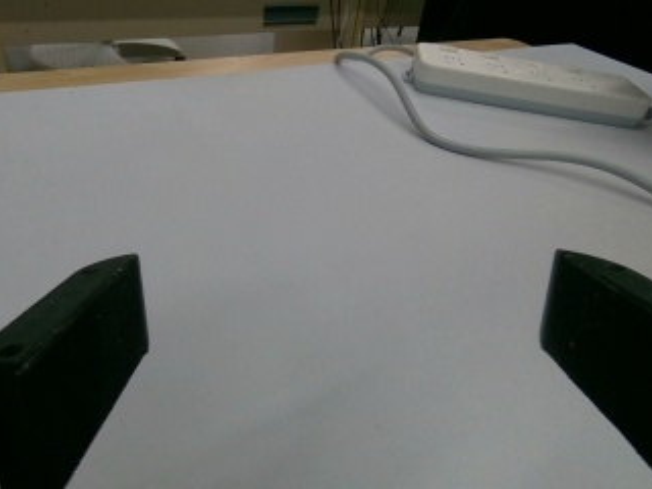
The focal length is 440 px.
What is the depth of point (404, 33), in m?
1.603
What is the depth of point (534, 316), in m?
0.217
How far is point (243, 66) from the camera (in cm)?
48.0
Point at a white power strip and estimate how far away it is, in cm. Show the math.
Position in the image: (571, 92)
Opposite edges: (412, 66), (649, 105)
Apparent size = sqrt((649 - 412)**2 + (105 - 66)**2) = 240 px
Actual size ~ 22.0 cm
Distance from the camera = focal length * actual size / apparent size = 440 * 22.0 / 240 = 40.3 cm
